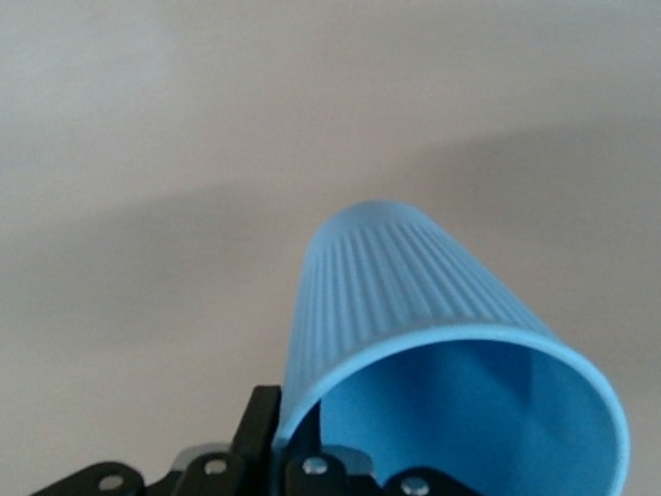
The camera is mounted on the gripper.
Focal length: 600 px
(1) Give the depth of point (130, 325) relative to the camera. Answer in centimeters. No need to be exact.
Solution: Close to 39 cm.
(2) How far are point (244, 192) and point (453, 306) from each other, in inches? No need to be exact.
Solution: approx 10 in
